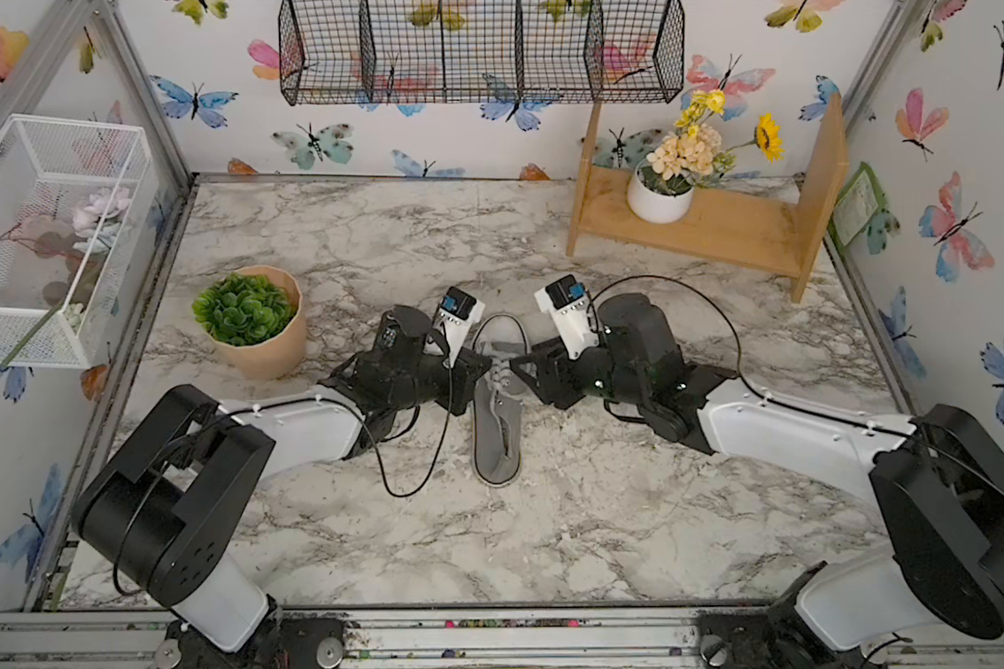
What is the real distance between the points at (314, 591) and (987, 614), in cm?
66.4
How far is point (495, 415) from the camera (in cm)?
89.3
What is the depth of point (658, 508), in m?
0.86
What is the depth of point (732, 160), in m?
1.01
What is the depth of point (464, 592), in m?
0.80
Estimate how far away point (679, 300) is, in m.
1.07
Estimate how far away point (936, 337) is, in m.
1.00
